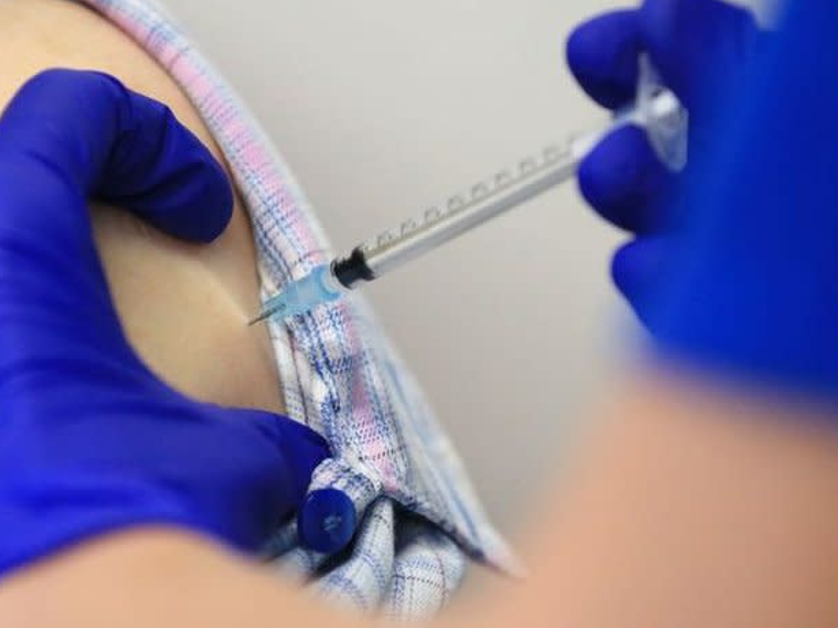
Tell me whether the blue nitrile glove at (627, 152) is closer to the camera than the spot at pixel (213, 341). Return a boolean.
True
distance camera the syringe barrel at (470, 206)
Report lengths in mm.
391
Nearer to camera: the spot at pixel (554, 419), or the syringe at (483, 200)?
syringe at (483, 200)
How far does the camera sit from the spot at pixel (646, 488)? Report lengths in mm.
257
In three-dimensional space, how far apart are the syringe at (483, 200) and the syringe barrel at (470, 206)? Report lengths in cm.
0.4
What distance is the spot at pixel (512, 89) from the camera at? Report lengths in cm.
50.2
